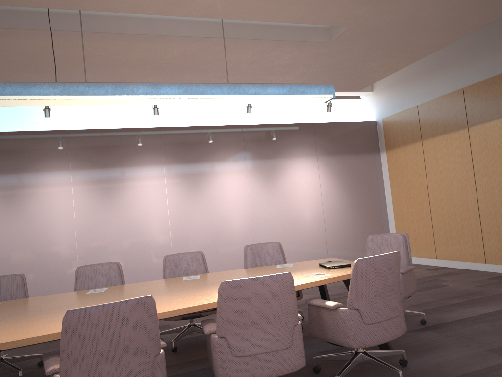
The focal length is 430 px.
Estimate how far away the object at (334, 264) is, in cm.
420.5
